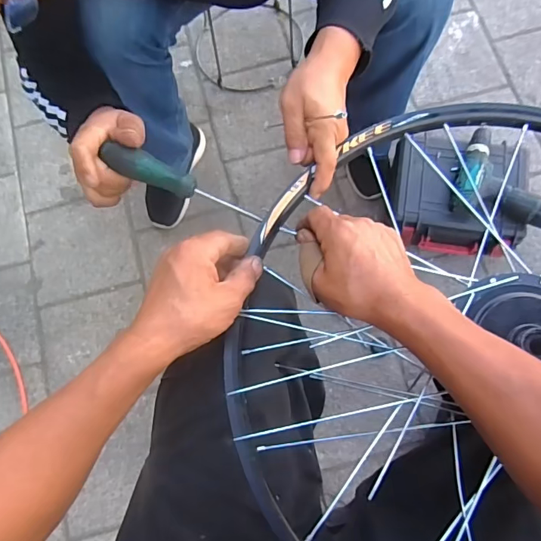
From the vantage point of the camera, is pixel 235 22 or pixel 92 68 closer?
pixel 92 68

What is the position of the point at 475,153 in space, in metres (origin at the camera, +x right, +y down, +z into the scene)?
(0.403, -0.225, 0.892)

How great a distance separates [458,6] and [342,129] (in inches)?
42.46

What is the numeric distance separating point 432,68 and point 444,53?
6.1cm

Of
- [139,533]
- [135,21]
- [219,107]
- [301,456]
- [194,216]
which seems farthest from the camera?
[219,107]

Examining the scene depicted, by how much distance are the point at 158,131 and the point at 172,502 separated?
67.3 centimetres

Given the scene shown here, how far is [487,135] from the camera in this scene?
90.4 centimetres

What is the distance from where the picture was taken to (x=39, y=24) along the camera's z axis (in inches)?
25.19

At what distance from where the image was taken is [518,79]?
1.169m

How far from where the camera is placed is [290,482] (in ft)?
1.527

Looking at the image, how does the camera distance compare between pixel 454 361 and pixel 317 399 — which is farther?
pixel 317 399

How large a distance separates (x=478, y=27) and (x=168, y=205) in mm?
956

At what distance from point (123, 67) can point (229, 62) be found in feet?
1.944

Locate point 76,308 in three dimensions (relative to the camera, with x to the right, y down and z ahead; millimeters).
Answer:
(-424, 88, 975)

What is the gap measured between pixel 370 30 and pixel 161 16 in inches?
13.35

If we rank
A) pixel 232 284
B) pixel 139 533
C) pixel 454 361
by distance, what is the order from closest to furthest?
pixel 454 361 < pixel 232 284 < pixel 139 533

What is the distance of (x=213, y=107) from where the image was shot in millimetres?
1155

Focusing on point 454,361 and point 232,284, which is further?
point 232,284

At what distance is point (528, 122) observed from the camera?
19.80 inches

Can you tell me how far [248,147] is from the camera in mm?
1104

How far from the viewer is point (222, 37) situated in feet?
4.095

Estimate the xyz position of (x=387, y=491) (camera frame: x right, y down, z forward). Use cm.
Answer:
(13.3, 25.2, 47.6)

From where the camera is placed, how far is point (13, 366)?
3.055 ft
